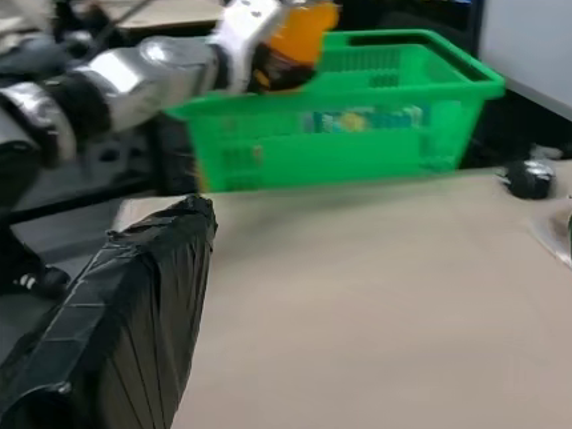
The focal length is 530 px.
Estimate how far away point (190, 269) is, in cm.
8.7
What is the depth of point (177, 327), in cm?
8.0
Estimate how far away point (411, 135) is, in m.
0.655
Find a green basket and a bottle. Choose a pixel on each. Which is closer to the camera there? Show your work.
Green basket: at (383, 76), depth ≈ 85.1 cm
Bottle: at (285, 63), depth ≈ 55.6 cm
Comparison: 55.6 < 85.1
Closer: bottle
